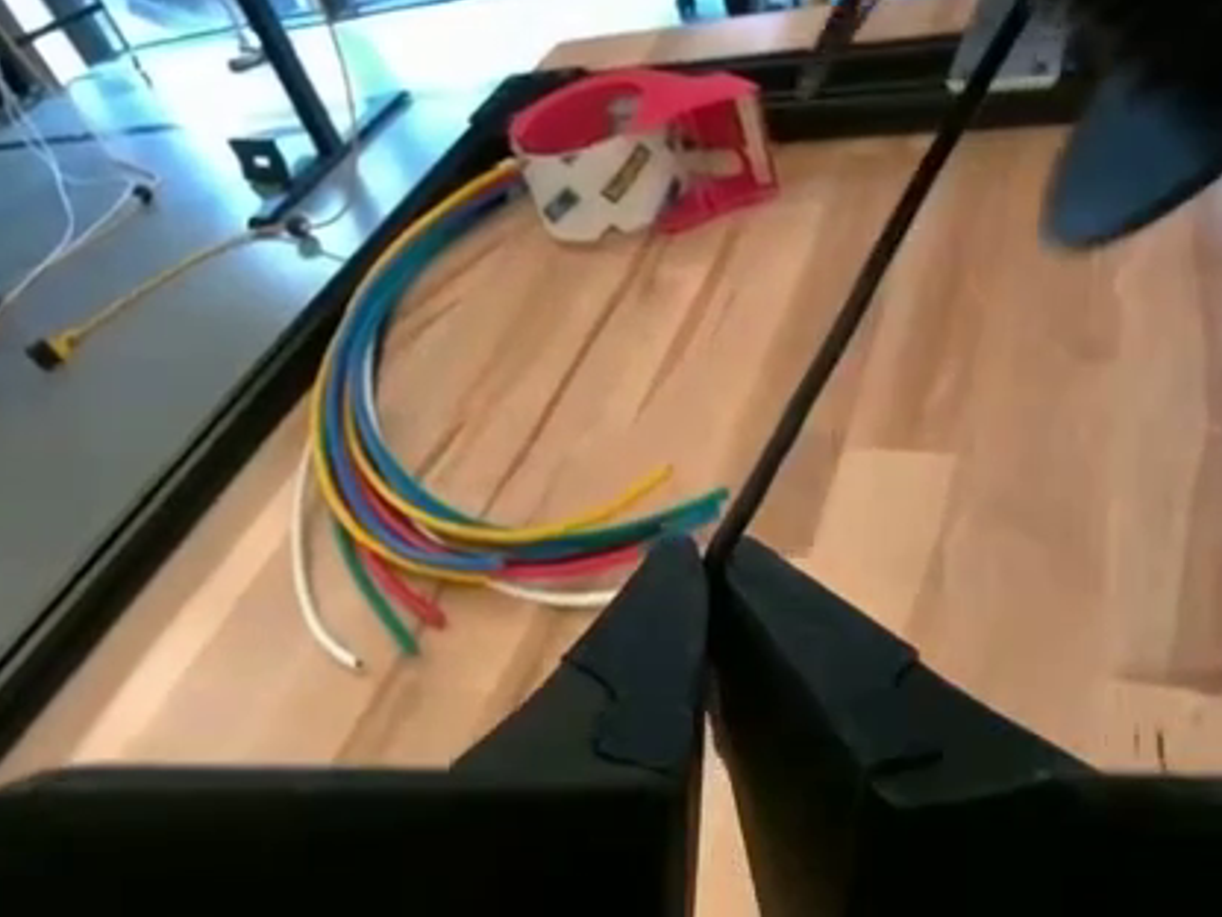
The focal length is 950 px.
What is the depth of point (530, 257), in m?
0.519
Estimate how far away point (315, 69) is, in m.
3.462
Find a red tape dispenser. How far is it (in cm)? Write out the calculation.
Pixel: (638, 148)
Endpoints: (528, 177), (763, 127)
Size in the image = √((763 − 528)² + (177 − 127)²) = 240 px
Actual size ≈ 12.2 cm
Distance from the camera = focal length × actual size ÷ size in the image = 950 × 12.2 ÷ 240 = 48.3 cm
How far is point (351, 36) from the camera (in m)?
3.837
